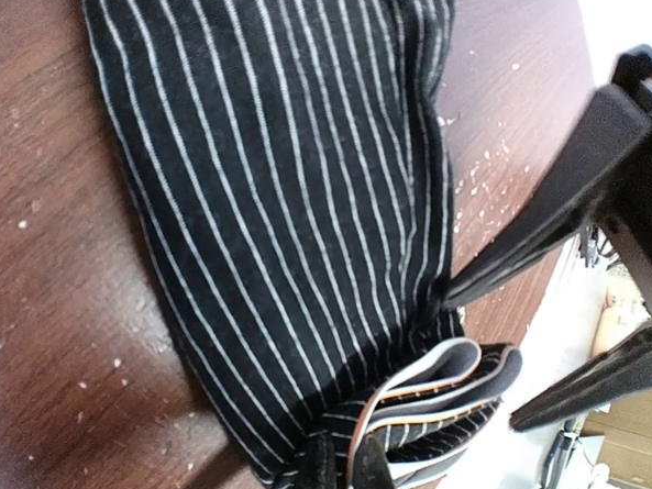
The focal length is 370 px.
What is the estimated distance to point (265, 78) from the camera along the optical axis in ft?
0.255

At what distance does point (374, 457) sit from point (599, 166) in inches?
3.60

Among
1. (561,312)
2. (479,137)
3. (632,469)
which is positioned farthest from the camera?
(632,469)

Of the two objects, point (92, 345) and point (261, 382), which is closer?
point (92, 345)

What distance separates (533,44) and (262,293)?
25.9 centimetres

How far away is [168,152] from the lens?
0.068 meters

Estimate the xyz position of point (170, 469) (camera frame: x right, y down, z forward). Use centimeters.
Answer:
(-4.0, 5.7, 7.7)

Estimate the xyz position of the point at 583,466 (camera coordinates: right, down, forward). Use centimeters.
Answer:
(66.9, 57.5, 67.8)

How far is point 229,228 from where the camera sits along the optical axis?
0.078 metres

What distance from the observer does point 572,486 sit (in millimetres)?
662

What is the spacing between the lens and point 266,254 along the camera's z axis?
84 millimetres

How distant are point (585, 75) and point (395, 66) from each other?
425mm

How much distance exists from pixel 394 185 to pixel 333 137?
2.4 cm

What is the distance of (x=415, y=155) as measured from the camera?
0.109 meters

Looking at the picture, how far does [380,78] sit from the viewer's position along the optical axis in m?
0.099

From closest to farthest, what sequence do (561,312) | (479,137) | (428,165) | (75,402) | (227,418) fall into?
(75,402), (227,418), (428,165), (479,137), (561,312)

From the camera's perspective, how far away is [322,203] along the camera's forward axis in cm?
9.2

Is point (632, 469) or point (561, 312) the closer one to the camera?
point (561, 312)

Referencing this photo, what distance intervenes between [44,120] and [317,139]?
62 mm

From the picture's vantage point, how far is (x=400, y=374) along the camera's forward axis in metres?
0.094

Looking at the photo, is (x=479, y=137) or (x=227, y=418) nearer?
(x=227, y=418)

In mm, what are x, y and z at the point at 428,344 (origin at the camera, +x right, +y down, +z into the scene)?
(32, 31, 110)

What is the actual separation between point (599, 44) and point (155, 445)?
72.1cm
